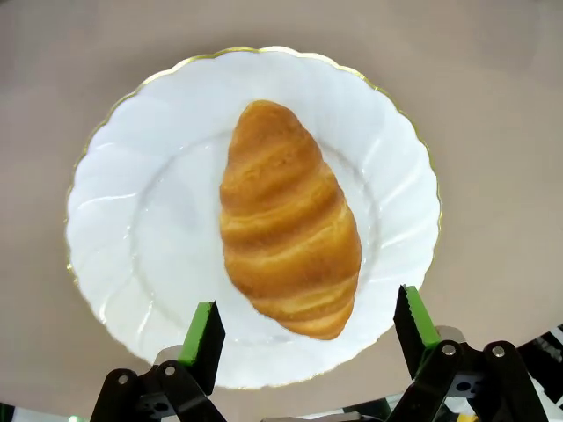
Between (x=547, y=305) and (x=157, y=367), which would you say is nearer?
(x=157, y=367)

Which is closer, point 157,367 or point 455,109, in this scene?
point 157,367

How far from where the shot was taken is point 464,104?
168 mm

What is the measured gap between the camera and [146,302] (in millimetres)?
180

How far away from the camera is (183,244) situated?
6.70 inches

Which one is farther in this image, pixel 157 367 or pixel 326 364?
pixel 326 364

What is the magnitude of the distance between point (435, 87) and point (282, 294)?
143mm

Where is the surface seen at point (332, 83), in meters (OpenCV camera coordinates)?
(0.024, -0.062, 0.141)

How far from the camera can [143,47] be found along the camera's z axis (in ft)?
0.429

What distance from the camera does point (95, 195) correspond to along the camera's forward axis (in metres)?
0.146

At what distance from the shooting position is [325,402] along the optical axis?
0.274 meters

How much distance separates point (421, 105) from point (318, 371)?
199 millimetres

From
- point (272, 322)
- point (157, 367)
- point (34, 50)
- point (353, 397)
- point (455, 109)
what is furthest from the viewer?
point (353, 397)

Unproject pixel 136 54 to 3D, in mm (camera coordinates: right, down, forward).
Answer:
(-71, -79, 132)

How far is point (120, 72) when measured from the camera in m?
0.134

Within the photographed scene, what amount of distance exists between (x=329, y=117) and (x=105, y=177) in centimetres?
11.6

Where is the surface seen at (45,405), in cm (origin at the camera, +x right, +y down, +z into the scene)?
(-25.9, 20.8, 23.3)

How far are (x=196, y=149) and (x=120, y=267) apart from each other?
8.3 cm

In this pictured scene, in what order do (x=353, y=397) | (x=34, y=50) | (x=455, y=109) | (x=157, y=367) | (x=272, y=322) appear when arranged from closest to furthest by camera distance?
(x=157, y=367) → (x=34, y=50) → (x=455, y=109) → (x=272, y=322) → (x=353, y=397)

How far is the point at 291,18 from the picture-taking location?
13.7 cm

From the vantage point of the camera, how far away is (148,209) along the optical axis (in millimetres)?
157

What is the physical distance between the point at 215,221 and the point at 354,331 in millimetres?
127
